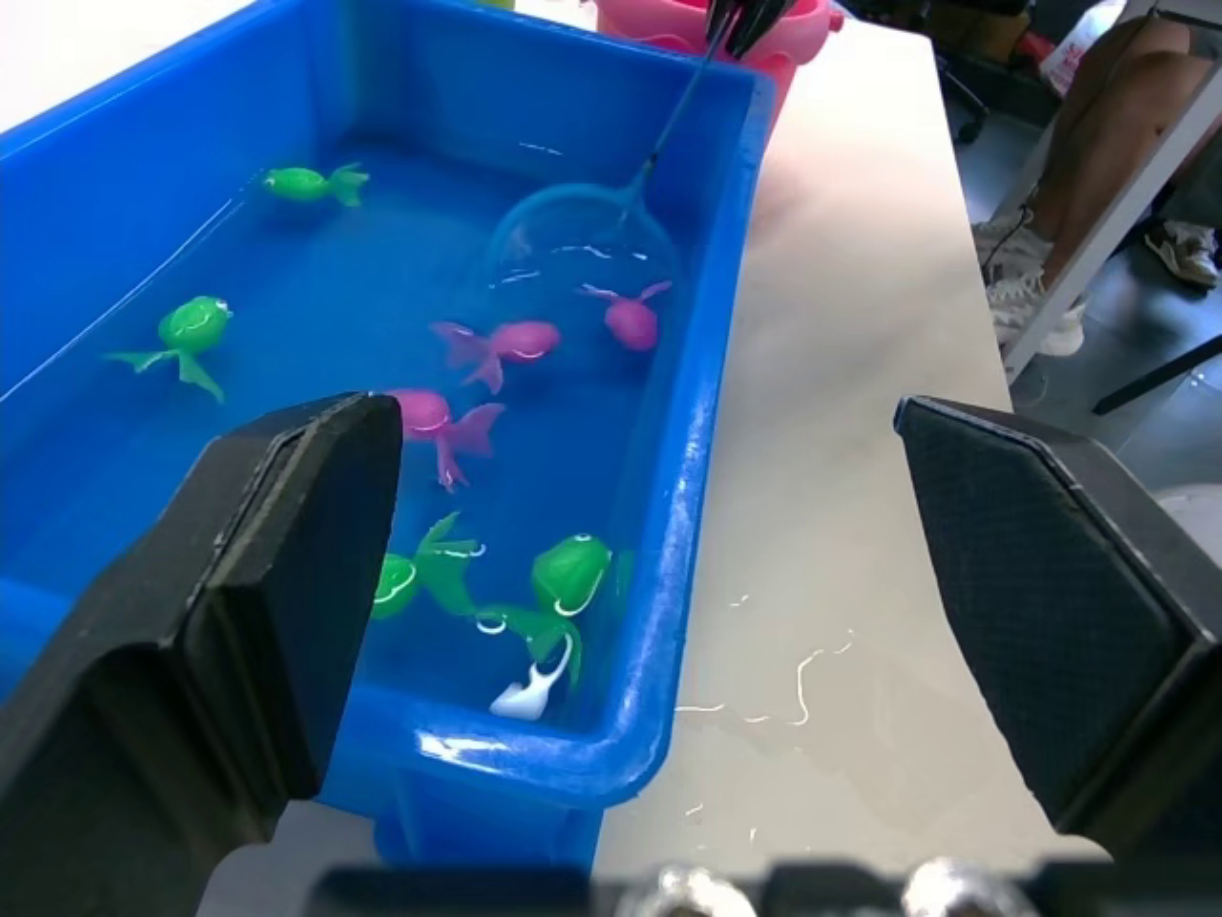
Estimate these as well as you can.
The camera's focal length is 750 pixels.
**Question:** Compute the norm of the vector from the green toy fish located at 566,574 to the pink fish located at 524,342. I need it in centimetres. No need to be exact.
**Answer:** 9 centimeters.

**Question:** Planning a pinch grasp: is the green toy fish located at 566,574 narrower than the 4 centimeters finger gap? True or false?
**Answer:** True.

